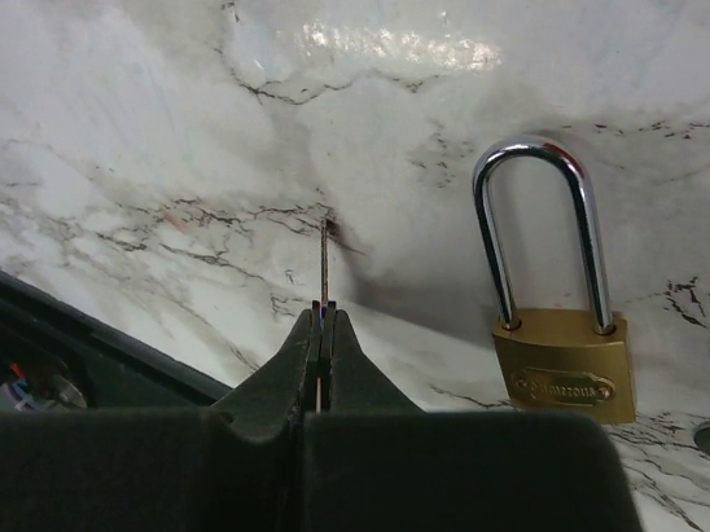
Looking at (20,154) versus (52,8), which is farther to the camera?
(20,154)

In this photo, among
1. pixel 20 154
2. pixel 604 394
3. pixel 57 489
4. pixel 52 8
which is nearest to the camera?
pixel 57 489

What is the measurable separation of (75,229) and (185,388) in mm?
100

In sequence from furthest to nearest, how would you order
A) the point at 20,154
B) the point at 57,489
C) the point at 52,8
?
the point at 20,154 > the point at 52,8 > the point at 57,489

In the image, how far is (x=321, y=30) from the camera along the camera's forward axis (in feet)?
0.363

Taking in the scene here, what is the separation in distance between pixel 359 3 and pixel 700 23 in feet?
0.199

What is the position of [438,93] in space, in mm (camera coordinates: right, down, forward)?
(18, -36, 107)

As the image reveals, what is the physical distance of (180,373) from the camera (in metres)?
0.267

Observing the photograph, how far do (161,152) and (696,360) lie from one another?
0.516 ft

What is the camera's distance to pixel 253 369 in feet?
0.705

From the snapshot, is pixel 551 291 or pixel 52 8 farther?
pixel 52 8

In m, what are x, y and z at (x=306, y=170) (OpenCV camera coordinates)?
(-0.013, -0.026, 0.136)

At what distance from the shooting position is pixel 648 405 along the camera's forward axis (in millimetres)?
129

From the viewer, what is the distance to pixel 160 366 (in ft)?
0.917

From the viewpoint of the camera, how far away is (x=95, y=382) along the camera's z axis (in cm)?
32.4

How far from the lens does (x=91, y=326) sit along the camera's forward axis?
0.294 metres

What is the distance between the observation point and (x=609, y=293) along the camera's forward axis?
11.5cm

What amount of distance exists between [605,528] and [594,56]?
0.275 ft

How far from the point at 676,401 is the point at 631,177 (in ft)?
0.201

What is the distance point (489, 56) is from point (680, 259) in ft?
0.185

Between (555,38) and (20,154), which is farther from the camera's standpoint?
(20,154)

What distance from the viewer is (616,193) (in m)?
0.102

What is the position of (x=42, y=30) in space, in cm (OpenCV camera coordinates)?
(-9.7, -7.3, 15.3)
